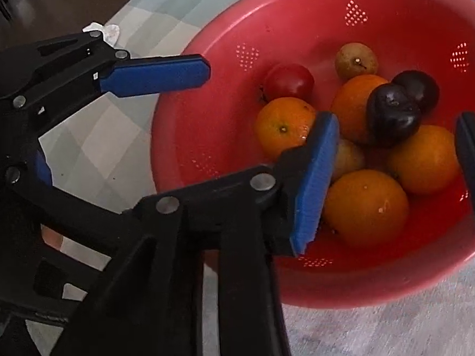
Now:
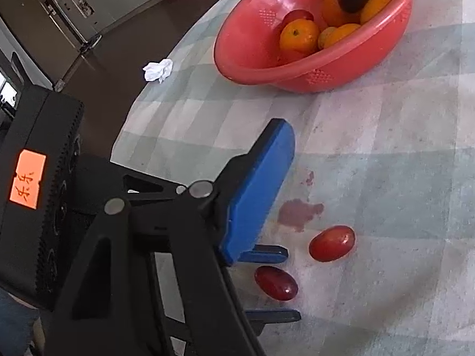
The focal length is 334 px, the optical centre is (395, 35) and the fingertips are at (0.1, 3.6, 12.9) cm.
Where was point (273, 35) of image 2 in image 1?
[251, 85]
